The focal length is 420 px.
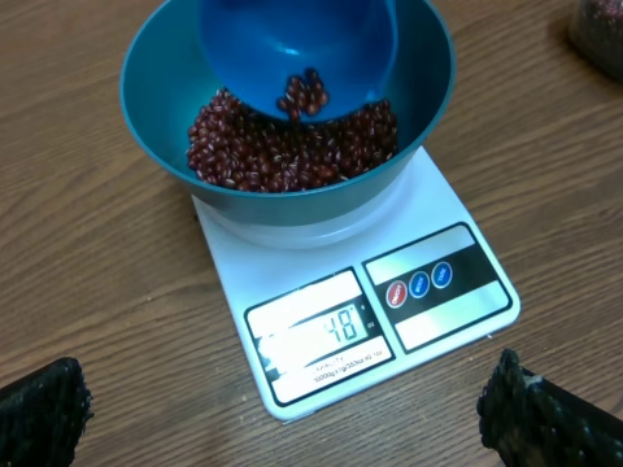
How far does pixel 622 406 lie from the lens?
0.224 m

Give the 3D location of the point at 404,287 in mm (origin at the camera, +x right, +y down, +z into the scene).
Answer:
(52, 30, 239)

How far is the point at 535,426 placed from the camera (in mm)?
82

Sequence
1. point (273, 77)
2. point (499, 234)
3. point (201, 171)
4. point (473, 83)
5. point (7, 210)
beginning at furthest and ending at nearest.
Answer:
point (473, 83), point (7, 210), point (499, 234), point (201, 171), point (273, 77)

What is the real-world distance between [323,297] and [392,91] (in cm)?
13.4

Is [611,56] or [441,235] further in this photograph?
[611,56]

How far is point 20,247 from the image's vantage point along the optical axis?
0.283m

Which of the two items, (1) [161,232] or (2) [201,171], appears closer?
(2) [201,171]

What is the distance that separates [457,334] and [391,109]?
137 mm

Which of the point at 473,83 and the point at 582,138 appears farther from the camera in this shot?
the point at 473,83

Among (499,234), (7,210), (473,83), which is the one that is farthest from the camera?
(473,83)

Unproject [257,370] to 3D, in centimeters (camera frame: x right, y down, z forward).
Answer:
(-2.9, 7.3, 22.3)

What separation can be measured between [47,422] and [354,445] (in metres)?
0.175

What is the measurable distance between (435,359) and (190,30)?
23.9cm

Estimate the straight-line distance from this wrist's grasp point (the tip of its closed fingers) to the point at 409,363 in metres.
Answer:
0.146

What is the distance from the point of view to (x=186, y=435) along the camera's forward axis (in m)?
0.225

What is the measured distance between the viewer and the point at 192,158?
248 millimetres

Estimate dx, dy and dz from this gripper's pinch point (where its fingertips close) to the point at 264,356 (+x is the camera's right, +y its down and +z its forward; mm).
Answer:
(-21, 32, 130)

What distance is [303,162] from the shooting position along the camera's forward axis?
0.235m

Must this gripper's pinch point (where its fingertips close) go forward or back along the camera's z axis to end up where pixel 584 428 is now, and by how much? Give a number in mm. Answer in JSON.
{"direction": "back", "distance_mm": 26}

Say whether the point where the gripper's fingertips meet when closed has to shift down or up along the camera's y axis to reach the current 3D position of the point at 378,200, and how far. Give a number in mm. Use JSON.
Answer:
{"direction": "up", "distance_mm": 53}

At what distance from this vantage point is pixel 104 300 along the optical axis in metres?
0.262

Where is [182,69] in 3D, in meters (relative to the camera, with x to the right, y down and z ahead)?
(-0.079, -0.100, 0.254)

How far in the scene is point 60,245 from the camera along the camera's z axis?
0.282 metres

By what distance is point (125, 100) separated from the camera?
201 mm

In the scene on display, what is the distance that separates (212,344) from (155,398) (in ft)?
0.141

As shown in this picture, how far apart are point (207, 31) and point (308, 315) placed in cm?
15.4
